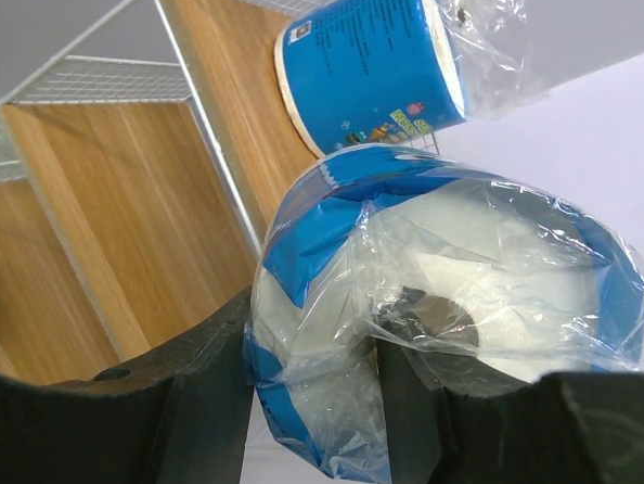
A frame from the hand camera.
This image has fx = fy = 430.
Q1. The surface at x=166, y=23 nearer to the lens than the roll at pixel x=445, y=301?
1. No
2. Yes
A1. 1

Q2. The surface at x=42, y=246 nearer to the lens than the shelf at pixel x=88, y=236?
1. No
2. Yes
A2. 1

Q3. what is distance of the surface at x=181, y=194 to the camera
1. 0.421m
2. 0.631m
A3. 1

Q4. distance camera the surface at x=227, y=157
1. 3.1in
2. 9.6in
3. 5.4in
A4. 2

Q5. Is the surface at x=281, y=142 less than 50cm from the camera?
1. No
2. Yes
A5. 2

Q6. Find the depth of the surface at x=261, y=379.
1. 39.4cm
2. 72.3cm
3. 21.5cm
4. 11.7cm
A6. 4

